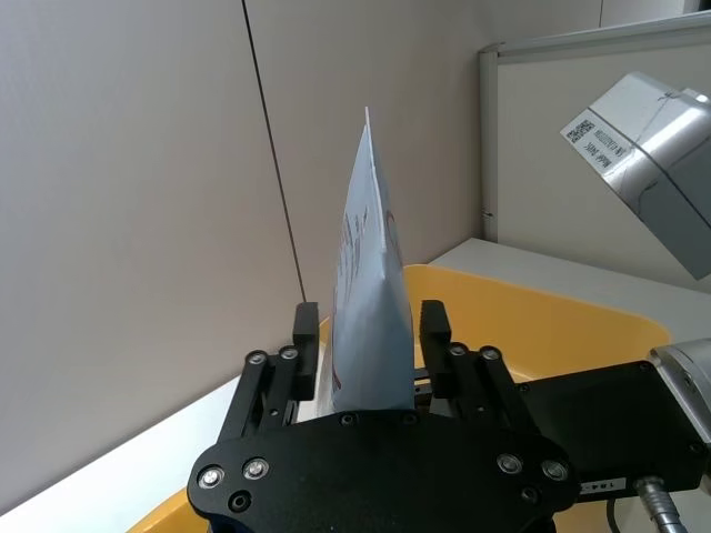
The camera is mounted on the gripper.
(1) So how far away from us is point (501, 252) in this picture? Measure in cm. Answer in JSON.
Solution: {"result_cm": 90.8}
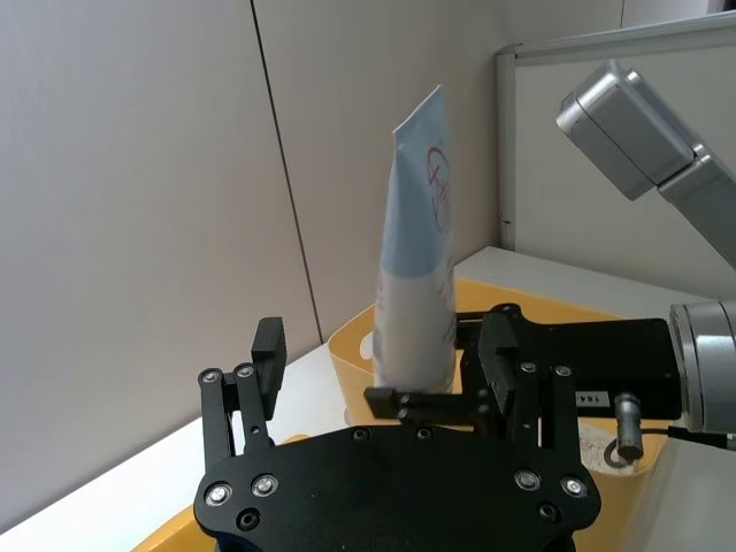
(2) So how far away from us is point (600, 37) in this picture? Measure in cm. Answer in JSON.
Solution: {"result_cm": 68.0}
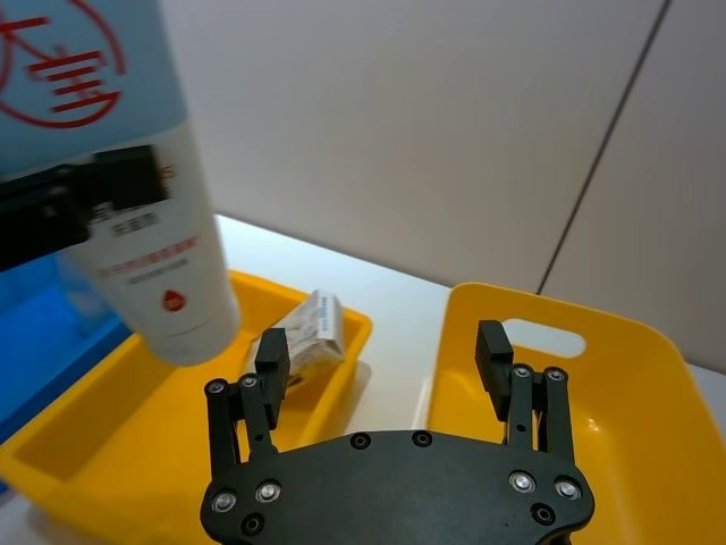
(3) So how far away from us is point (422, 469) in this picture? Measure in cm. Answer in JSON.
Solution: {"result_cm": 10.7}
